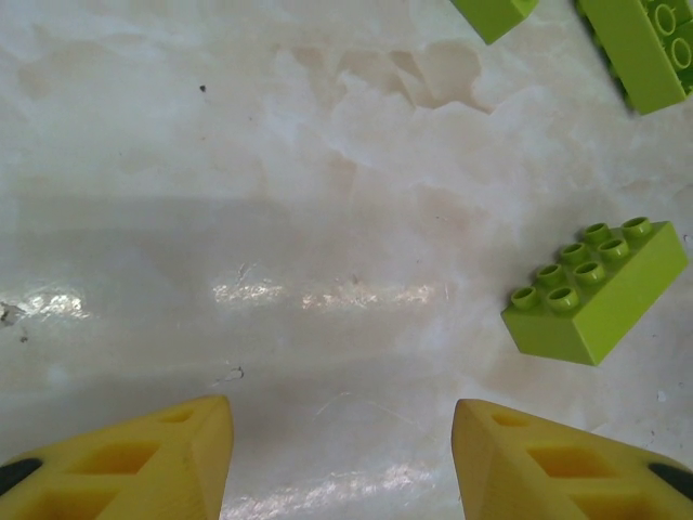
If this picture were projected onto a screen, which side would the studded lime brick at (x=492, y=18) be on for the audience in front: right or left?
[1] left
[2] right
[2]
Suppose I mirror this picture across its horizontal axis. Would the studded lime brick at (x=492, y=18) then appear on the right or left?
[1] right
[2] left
[1]
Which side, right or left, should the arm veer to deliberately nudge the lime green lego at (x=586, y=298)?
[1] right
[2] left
[1]
